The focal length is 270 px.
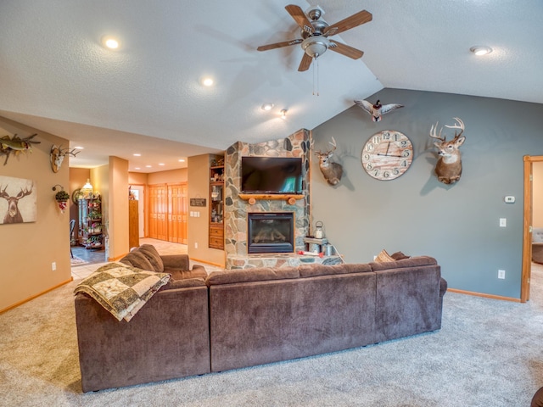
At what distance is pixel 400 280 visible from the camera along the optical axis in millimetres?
2654

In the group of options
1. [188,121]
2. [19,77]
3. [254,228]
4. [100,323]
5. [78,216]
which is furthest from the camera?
[78,216]

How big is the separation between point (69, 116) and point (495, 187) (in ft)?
19.5

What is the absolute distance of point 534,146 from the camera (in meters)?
3.72

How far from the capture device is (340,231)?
5.31 meters

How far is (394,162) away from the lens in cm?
470

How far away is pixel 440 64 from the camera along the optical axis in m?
3.41

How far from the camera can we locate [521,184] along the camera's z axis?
379 centimetres

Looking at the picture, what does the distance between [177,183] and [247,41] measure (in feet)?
21.3

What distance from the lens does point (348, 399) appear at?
192 cm

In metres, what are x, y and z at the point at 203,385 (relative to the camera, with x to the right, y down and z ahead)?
(-0.52, 1.37, 2.07)

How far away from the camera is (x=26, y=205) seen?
377 centimetres

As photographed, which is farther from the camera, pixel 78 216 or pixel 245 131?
pixel 78 216

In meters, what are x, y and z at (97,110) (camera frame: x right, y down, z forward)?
(-2.31, -1.23, 3.63)

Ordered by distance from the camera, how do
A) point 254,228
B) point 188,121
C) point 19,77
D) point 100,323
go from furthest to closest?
point 254,228 > point 188,121 > point 19,77 > point 100,323

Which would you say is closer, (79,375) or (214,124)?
(79,375)

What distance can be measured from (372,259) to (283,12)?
4.05 m

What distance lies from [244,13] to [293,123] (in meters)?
2.61

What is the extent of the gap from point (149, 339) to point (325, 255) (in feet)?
12.4

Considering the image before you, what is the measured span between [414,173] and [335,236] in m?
1.80

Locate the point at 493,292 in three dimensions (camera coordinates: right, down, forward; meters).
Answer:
(3.23, 1.30, 3.99)

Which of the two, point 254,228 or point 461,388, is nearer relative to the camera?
point 461,388

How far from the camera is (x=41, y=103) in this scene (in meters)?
3.26
